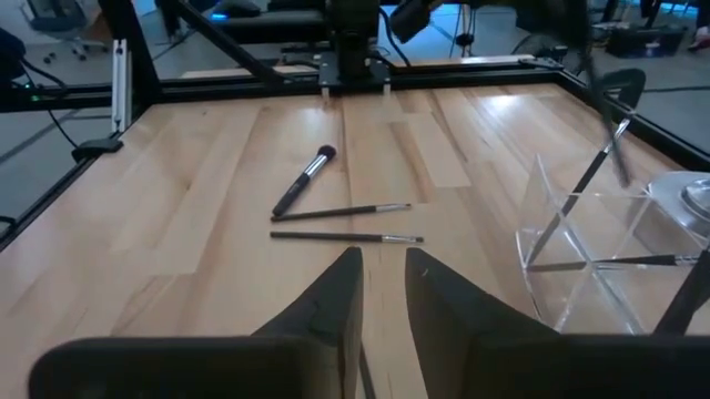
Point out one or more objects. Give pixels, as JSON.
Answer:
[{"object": "box", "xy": [587, 261]}]

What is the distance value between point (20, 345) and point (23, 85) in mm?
571

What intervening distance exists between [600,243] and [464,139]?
21.9cm

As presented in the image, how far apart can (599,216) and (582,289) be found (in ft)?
0.37

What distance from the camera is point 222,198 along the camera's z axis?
0.39 metres

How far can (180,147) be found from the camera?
0.49 m

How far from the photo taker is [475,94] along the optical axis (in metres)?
0.61

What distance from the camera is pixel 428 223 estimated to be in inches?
13.76

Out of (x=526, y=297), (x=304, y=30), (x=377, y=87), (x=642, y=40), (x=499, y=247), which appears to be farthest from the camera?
(x=642, y=40)

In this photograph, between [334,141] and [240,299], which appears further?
[334,141]

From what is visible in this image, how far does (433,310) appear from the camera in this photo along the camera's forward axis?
8.3 centimetres

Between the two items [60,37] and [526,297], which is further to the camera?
[60,37]

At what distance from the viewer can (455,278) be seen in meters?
0.08

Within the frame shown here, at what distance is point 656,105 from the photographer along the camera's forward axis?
8.409ft

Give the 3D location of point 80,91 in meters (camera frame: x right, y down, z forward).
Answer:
(-0.483, -0.196, 0.633)

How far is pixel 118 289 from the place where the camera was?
294 millimetres

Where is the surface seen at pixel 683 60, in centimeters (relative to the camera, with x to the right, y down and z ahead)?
(307.9, -131.3, 331.4)

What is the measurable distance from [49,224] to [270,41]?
71.6 centimetres
